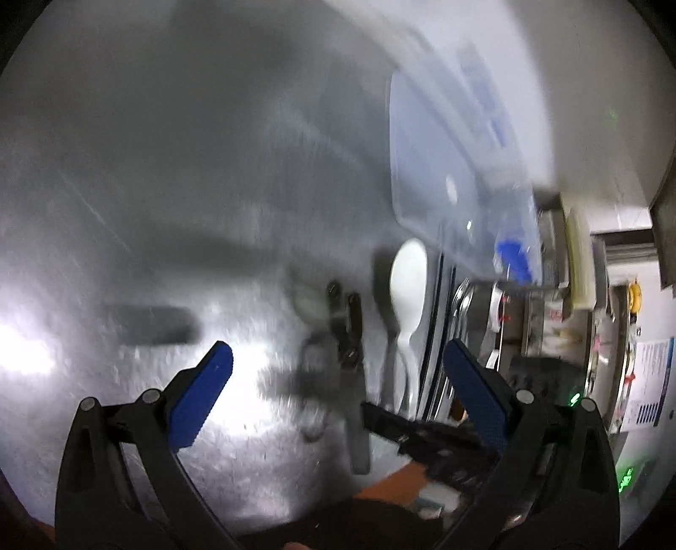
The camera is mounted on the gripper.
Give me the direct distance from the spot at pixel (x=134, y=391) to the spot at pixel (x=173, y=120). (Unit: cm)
15.5 centimeters
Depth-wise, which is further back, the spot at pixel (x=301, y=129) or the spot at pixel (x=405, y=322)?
the spot at pixel (x=405, y=322)
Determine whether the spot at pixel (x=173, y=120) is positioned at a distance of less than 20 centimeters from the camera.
yes
